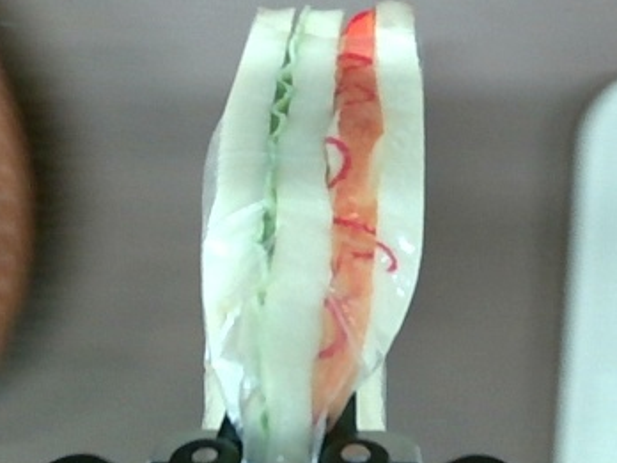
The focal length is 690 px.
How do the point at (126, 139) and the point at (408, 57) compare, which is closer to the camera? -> the point at (408, 57)
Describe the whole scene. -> A sandwich with pale bread, a frilly green layer and an orange-red filling is in clear wrapping, with dark gripper parts at the bottom of the view. Behind it is a plain grey surface. A brown curved object is partly visible at the left edge, and a pale object with a rounded corner is at the right edge.
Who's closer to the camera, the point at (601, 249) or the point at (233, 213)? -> the point at (233, 213)
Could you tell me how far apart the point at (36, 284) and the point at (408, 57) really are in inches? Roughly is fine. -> 10 in
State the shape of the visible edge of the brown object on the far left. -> Curved, like part of a circle
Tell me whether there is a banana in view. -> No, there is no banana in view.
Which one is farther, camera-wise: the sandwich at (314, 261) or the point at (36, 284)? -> the point at (36, 284)
